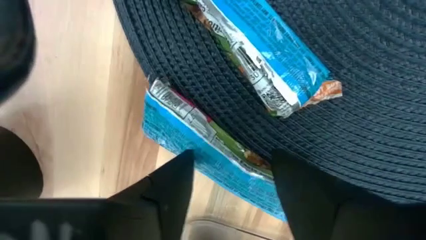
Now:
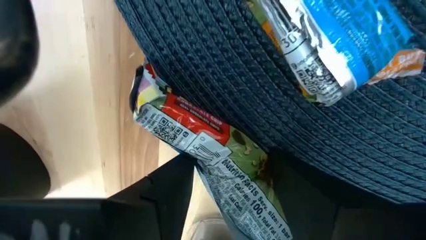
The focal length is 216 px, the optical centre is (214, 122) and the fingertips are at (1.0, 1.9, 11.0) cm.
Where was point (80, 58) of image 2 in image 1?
[101, 77]
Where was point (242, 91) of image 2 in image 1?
[227, 112]
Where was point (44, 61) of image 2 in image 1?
[65, 74]
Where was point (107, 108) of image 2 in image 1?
[117, 118]
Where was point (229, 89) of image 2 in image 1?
[217, 111]
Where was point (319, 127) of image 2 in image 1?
[283, 136]
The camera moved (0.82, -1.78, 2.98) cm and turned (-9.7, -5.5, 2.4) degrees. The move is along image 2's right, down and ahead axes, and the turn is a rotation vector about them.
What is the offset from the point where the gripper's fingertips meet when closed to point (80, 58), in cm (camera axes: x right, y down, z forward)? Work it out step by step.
Same point in image 1: (101, 77)
Lens distortion: small
Without the rotation = (101, 77) rotated by (9.7, 5.5, -2.4) degrees = (119, 45)
Shift in x = 119 − 80 = 39 px
Pixels from centre = 119 − 214 = -95 px
Depth = (focal length × move right − pixels from centre × move ahead) ÷ shift = (216 × 0.82 − (-95) × 2.98) ÷ 39 = (177.12 − (-283.1)) ÷ 39 = 460.22 ÷ 39 = 11.8 cm
Right of the camera = (x − centre x) × depth ÷ focal length = (80 − 214) × 11.8 ÷ 216 = -7.3 cm
Down from the camera = (y − centre y) × depth ÷ focal length = (58 − 122) × 11.8 ÷ 216 = -3.5 cm
From the fingertips = (right, down, depth) − fingertips = (-7.3, -3.5, 11.8) − (1.0, 1.9, 11.0) = (-8.3, -5.4, 0.8) cm
Between the fingers? no
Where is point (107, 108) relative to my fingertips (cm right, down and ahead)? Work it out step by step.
Same point in image 1: (117, 118)
Lens distortion: small
Without the rotation = (117, 118) rotated by (9.7, 5.5, -2.4) degrees = (139, 85)
Shift in x = 139 − 107 = 32 px
Pixels from centre = 139 − 214 = -75 px
Depth = (focal length × move right − pixels from centre × move ahead) ÷ shift = (216 × 0.82 − (-75) × 2.98) ÷ 32 = (177.12 − (-223.5)) ÷ 32 = 400.62 ÷ 32 = 12.5 cm
Right of the camera = (x − centre x) × depth ÷ focal length = (107 − 214) × 12.5 ÷ 216 = -6.2 cm
Down from the camera = (y − centre y) × depth ÷ focal length = (108 − 122) × 12.5 ÷ 216 = -0.8 cm
From the fingertips = (right, down, depth) − fingertips = (-6.2, -0.8, 12.5) − (1.0, 1.9, 11.0) = (-7.2, -2.7, 1.5) cm
Between the fingers? no
